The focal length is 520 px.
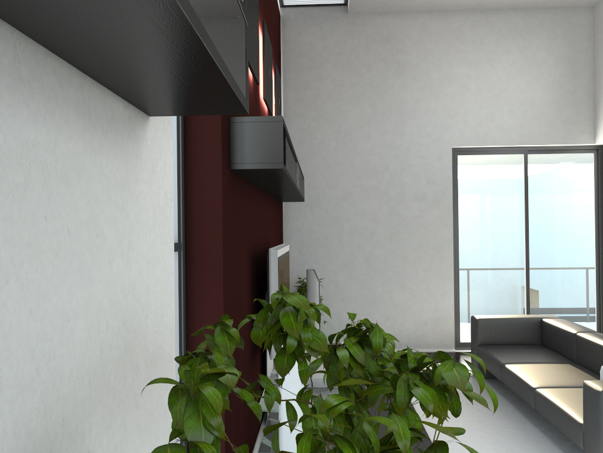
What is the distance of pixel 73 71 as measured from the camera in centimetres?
111

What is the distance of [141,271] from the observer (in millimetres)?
1506

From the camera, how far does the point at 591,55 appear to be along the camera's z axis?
6.84m

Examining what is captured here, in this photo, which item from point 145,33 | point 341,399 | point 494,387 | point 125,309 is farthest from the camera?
point 494,387

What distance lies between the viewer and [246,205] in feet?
11.9

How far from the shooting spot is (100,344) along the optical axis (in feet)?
4.02

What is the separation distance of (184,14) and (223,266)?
1997mm

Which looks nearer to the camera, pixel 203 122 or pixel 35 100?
pixel 35 100

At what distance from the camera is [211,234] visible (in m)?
2.74

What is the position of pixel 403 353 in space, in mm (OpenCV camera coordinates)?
(235, 292, 1208)

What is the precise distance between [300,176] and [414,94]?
2505mm

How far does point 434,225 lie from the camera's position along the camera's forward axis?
6903 mm

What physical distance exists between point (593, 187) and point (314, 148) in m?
3.74

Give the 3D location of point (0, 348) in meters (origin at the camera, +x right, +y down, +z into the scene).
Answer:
(-0.49, 0.20, 0.84)

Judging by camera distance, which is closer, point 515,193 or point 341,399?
point 341,399

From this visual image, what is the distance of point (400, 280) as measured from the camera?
692cm

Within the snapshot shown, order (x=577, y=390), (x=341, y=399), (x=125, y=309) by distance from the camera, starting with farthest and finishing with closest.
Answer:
(x=577, y=390) > (x=125, y=309) > (x=341, y=399)

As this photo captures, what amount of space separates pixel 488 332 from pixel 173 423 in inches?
209

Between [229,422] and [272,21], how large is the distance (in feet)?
14.8

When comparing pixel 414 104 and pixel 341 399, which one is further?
pixel 414 104

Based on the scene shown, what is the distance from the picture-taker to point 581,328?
4912 mm

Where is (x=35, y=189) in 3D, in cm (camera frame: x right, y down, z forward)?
(-48, -7, 95)

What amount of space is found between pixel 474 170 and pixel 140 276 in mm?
6222
